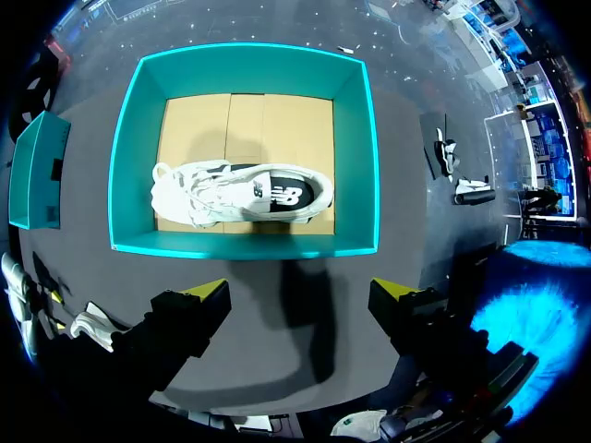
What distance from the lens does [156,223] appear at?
0.304 m

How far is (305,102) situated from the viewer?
35.4cm

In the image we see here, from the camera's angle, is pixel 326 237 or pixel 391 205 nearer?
pixel 326 237

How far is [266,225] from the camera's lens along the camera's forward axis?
34.7cm

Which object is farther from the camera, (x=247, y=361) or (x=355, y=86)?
(x=247, y=361)

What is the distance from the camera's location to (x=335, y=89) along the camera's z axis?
1.054ft

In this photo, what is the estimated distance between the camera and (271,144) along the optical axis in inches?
13.66

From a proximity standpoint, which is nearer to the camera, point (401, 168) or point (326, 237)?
point (326, 237)

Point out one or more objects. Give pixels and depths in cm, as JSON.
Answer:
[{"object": "white shoe", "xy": [242, 192], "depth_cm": 24.7}]

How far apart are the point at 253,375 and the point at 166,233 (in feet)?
1.285

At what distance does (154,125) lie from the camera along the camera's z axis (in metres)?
0.267

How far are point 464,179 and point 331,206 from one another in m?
2.096

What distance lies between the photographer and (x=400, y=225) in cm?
42.1

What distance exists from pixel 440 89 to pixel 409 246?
2334mm

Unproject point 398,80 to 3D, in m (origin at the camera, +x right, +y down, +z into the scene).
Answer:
(0.941, -1.238, 1.333)

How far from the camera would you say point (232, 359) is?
344mm

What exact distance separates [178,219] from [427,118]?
6.655ft

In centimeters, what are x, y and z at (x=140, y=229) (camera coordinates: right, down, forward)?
(-26.3, 2.6, 25.1)
